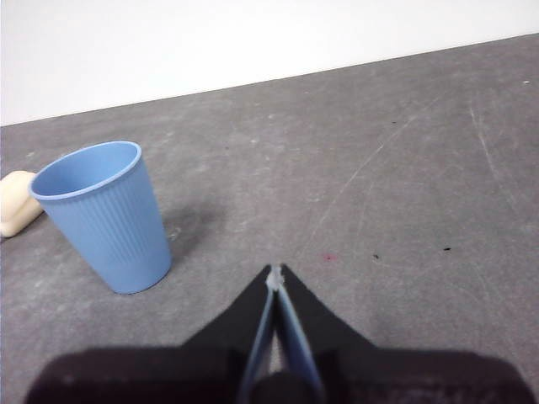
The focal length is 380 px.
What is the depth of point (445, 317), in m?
0.238
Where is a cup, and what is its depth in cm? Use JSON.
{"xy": [104, 217], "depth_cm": 26.1}
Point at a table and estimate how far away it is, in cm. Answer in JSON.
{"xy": [378, 168], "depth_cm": 39.5}
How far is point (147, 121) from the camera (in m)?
0.671
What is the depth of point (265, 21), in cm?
67.5
